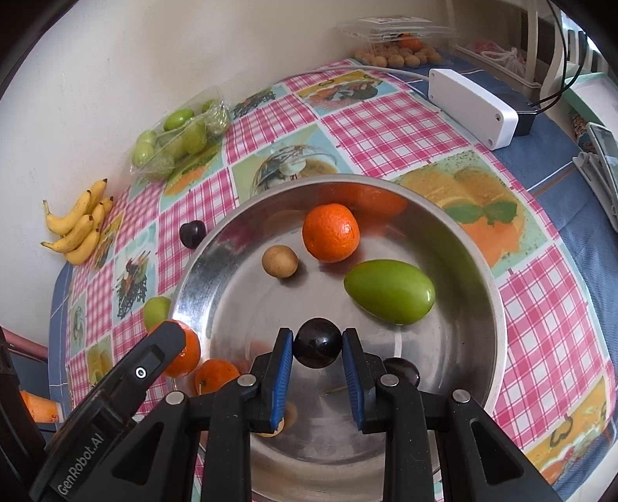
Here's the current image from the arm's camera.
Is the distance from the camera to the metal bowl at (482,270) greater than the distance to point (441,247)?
No
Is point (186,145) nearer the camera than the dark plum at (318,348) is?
No
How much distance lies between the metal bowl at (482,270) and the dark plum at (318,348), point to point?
10.0 cm
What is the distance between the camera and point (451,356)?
11.9 cm
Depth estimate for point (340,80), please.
30.4 cm
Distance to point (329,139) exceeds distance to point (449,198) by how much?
7.0 cm
